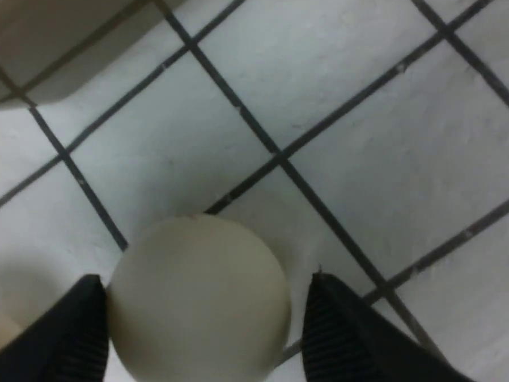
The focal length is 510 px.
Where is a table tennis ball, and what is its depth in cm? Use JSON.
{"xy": [198, 290], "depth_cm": 11.1}
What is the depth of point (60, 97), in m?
0.139
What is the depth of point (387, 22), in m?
0.122
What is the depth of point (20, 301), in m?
0.146
